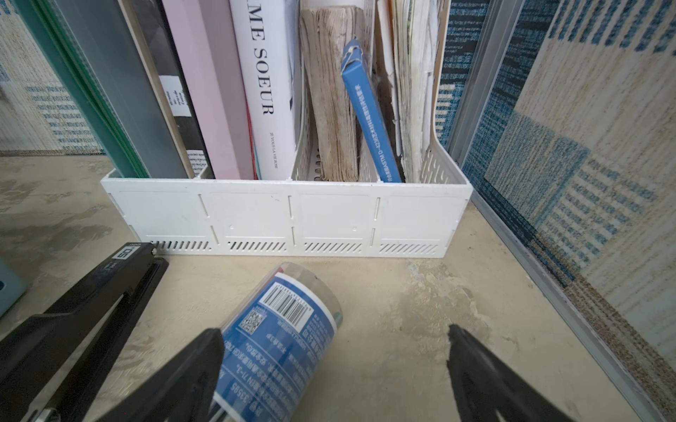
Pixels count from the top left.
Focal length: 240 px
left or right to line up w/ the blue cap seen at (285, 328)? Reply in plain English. Relative to the gripper, the blue cap seen at (285, 328) is on the left.
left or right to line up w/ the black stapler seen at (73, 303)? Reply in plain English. Relative to the gripper, the black stapler seen at (73, 303) is on the left.
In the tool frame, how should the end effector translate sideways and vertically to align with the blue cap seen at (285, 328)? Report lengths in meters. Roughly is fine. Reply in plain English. The in-plane displacement from the gripper axis to the blue cap seen at (285, 328) amounts to 0.03 meters to the left and 0.04 meters down.
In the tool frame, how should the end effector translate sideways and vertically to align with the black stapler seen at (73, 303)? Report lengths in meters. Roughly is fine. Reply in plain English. In the gripper frame, pointing the fingers straight at the black stapler seen at (73, 303) calls for a shift of 0.18 meters to the left and 0.04 meters down.
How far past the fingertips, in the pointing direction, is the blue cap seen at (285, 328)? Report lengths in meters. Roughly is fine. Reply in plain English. Along where the gripper points, the separation between its tips and the blue cap seen at (285, 328) is 0.03 meters.
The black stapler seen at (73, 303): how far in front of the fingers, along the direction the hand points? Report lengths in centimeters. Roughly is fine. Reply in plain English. In the gripper's forward direction, the gap from the tips to the black stapler seen at (73, 303) measures 6 centimeters.
